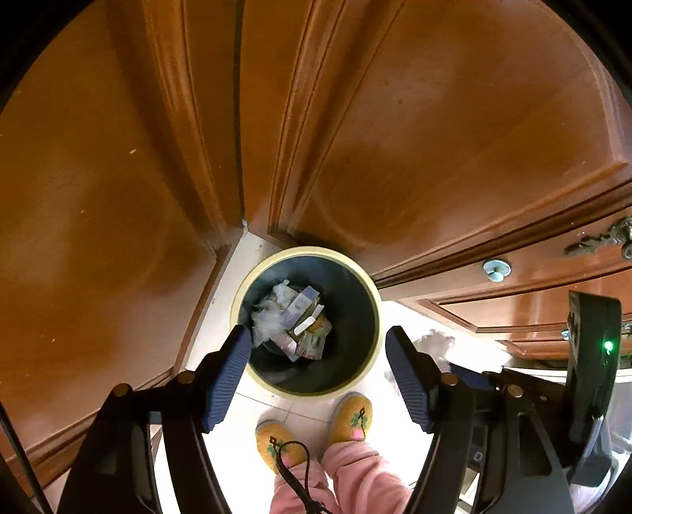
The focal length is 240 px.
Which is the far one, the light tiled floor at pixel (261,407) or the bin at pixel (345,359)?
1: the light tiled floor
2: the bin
1

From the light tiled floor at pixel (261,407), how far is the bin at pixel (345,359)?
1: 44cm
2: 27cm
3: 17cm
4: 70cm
2

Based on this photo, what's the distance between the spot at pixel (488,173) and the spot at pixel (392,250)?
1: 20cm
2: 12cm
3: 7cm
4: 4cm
1

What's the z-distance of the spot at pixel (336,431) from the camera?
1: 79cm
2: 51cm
2

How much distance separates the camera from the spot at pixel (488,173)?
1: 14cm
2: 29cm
1

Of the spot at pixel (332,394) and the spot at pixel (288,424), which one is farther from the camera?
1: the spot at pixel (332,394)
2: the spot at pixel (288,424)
2

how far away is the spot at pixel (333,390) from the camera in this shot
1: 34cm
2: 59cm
1

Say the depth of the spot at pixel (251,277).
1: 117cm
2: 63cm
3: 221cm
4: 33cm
4

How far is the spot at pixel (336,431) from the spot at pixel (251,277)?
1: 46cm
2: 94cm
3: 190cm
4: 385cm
1

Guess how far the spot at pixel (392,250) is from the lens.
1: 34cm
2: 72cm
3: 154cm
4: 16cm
1

